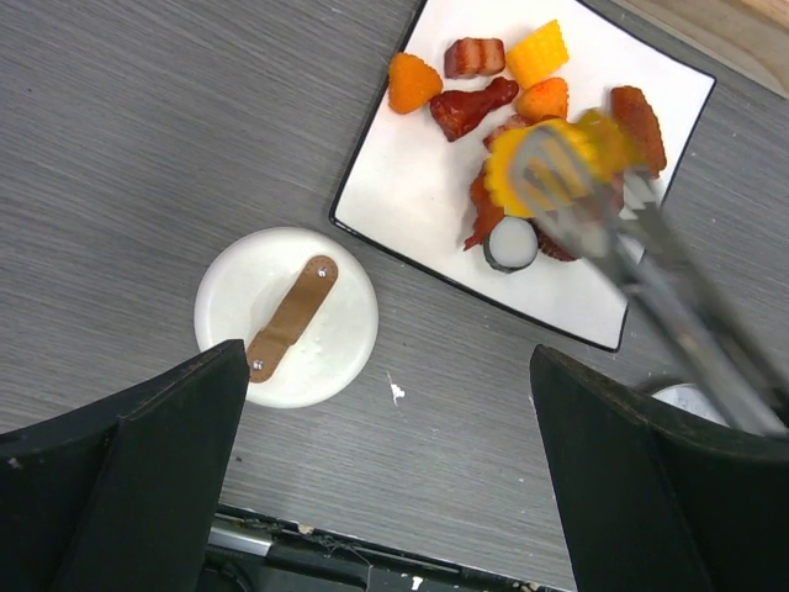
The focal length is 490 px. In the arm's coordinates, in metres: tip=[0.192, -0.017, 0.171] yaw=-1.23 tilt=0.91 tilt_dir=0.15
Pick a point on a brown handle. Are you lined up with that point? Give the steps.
Brown handle: pixel (300, 305)
Where the gripper would land if lowered straight down: (334, 327)
Offset right in the picture ~ -0.021 m
Offset up in the picture ~ 0.014 m
Picture right, in the arm's axes = (cos(yaw), sin(yaw)) = (cos(-1.23), sin(-1.23)) = (0.334, -0.942)
Picture up, in the arm's axes = (-sin(yaw), cos(yaw)) = (0.942, 0.334)
Move = offset right * picture right + offset up * picture up = -0.021 * (0.334, -0.942) + 0.014 * (0.942, 0.334) = (0.006, 0.024) m
New position = tip + move = (0.192, -0.017) + (0.006, 0.024) = (0.198, 0.007) m
Distance to move = sqrt(0.006**2 + 0.024**2) = 0.025 m
Lined up (within 0.02 m)? 0.025 >= 0.02, so no
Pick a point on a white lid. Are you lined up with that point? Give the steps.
White lid: pixel (248, 280)
Where the gripper would land if lowered straight down: (334, 327)
Offset right in the picture ~ -0.049 m
Offset up in the picture ~ 0.027 m
Picture right, in the arm's axes = (cos(yaw), sin(yaw)) = (cos(-1.23), sin(-1.23)) = (0.334, -0.942)
Picture up, in the arm's axes = (-sin(yaw), cos(yaw)) = (0.942, 0.334)
Move = offset right * picture right + offset up * picture up = -0.049 * (0.334, -0.942) + 0.027 * (0.942, 0.334) = (0.009, 0.055) m
New position = tip + move = (0.192, -0.017) + (0.009, 0.055) = (0.201, 0.038) m
Distance to move = sqrt(0.009**2 + 0.055**2) = 0.056 m
Lined up (within 0.02 m)? 0.056 >= 0.02, so no
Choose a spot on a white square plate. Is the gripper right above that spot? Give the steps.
White square plate: pixel (401, 197)
Where the gripper would land if lowered straight down: (334, 327)
Offset right in the picture ~ 0.041 m
Offset up in the picture ~ 0.080 m
Picture right, in the arm's axes = (cos(yaw), sin(yaw)) = (cos(-1.23), sin(-1.23)) = (0.334, -0.942)
Picture up, in the arm's axes = (-sin(yaw), cos(yaw)) = (0.942, 0.334)
Move = offset right * picture right + offset up * picture up = 0.041 * (0.334, -0.942) + 0.080 * (0.942, 0.334) = (0.089, -0.012) m
New position = tip + move = (0.192, -0.017) + (0.089, -0.012) = (0.281, -0.029) m
Distance to move = sqrt(0.089**2 + (-0.012)**2) = 0.090 m
Lined up (within 0.02 m)? 0.090 >= 0.02, so no
